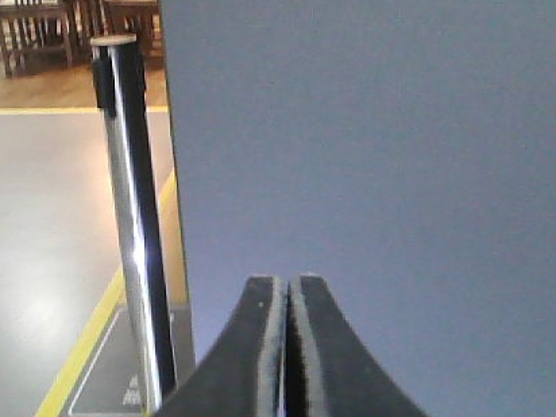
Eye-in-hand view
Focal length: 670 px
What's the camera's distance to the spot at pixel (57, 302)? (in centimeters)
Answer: 194.9
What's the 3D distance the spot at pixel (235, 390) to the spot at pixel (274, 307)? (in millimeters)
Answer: 24
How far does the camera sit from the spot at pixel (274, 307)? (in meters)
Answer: 0.105
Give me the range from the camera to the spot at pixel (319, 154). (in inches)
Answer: 20.7
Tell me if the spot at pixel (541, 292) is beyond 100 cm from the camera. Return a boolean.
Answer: False
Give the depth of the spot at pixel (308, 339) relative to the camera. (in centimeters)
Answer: 9.5
